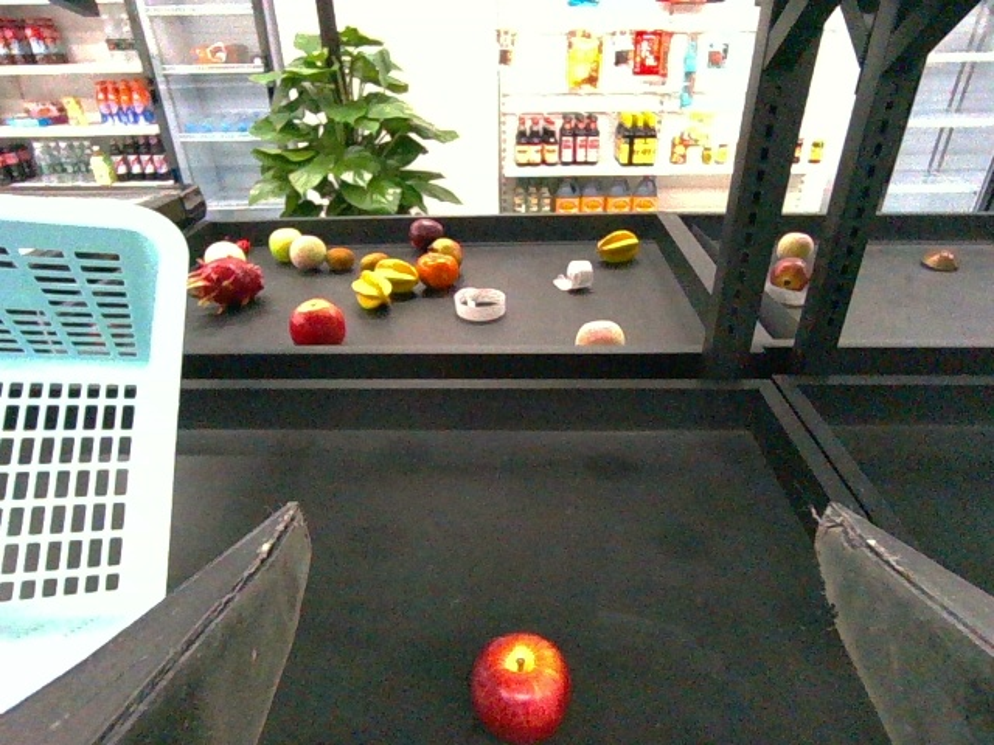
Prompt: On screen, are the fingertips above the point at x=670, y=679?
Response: Yes.

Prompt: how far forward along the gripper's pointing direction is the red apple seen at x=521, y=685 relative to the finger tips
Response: 21 cm ahead.

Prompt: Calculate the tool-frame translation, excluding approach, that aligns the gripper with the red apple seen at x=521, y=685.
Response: Go 1 cm right and 36 cm down.

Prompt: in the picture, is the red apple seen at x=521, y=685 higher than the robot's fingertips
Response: No.

